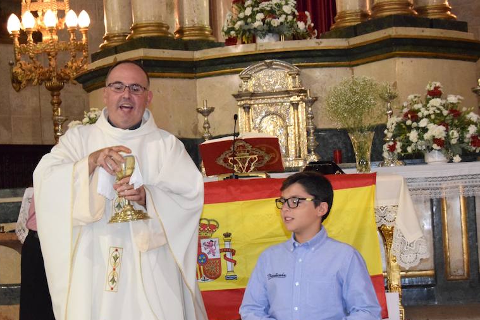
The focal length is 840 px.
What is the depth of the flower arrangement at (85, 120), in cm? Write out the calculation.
Edge pixels: (68, 128), (102, 110)
True size ≈ 36.5 cm
Size in pixels = √((102 - 68)² + (128 - 110)²) = 38 px
Distance = focal length · true size / size in pixels = 840 · 36.5 / 38 = 806.8 cm
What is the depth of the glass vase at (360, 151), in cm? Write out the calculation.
Edge pixels: (360, 131), (362, 173)
True size ≈ 35.2 cm
Size in pixels = √((362 - 360)² + (173 - 131)²) = 42 px
Distance = focal length · true size / size in pixels = 840 · 35.2 / 42 = 704.0 cm
